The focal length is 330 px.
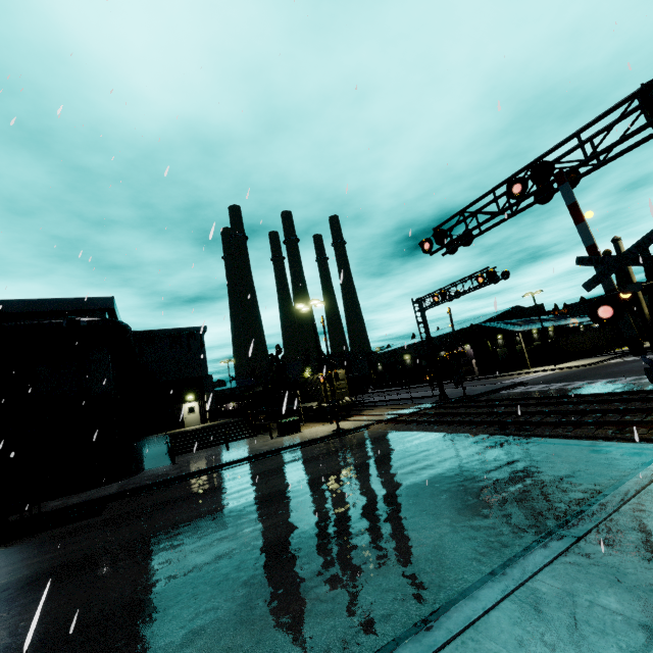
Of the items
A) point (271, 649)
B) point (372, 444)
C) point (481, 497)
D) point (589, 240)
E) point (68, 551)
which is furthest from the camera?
point (372, 444)

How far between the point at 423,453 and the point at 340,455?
410 cm

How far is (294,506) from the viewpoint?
372 inches

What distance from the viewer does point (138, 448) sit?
24094mm

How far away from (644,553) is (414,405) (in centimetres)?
2343

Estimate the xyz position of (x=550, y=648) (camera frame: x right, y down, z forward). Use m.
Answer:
(2.23, 3.20, 3.25)

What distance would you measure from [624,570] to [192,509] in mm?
11249

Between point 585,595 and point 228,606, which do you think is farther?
point 228,606

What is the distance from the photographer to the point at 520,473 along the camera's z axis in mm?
8664

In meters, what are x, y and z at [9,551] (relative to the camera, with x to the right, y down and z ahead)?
(-9.99, 7.10, 10.30)

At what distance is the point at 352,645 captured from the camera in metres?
4.09

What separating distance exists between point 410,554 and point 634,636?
3228 millimetres

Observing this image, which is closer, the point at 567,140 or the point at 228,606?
the point at 228,606

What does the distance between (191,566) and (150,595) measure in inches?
36.8

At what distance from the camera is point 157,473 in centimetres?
1786

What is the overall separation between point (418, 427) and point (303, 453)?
6438mm

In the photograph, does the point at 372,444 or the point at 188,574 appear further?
the point at 372,444

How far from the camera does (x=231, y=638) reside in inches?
182

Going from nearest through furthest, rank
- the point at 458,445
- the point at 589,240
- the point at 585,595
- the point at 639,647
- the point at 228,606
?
the point at 639,647 → the point at 585,595 → the point at 228,606 → the point at 589,240 → the point at 458,445

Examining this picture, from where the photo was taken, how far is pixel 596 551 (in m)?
4.57

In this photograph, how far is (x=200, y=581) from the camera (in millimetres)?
6320

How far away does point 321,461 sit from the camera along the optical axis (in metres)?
14.5

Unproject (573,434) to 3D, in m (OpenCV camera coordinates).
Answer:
(8.42, 3.67, 11.12)
